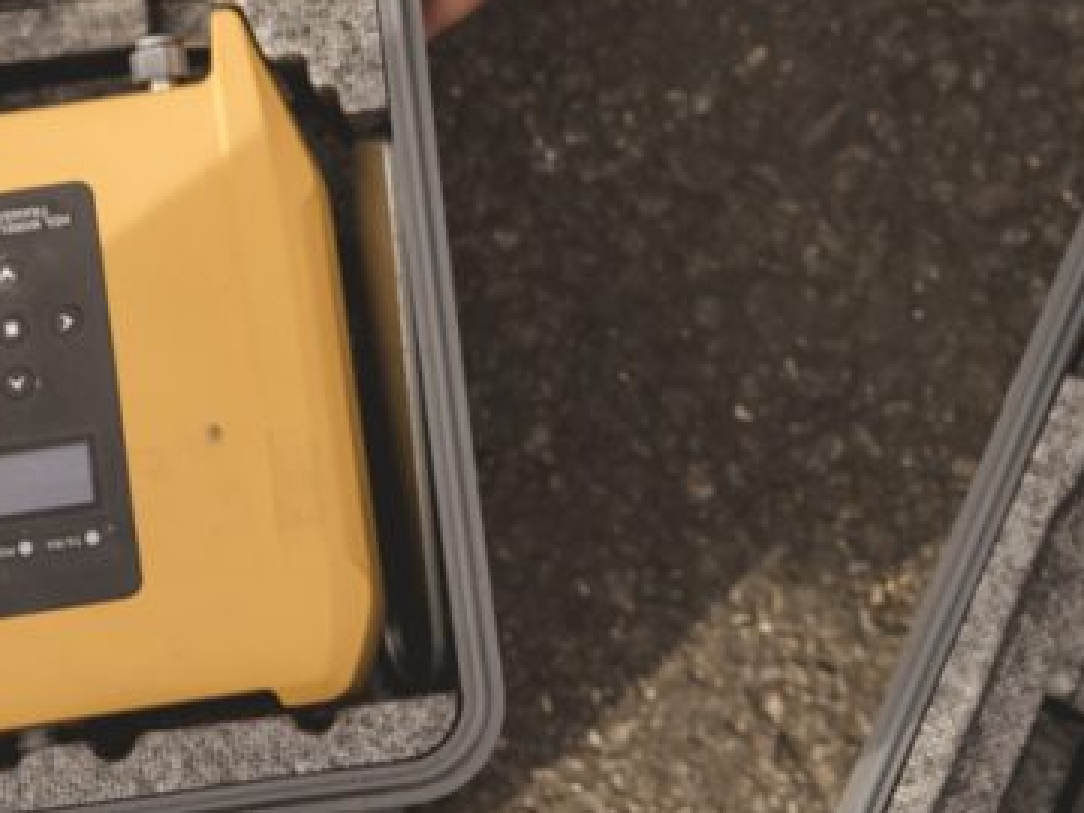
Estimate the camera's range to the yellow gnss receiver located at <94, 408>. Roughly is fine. Approx. 84 centimetres
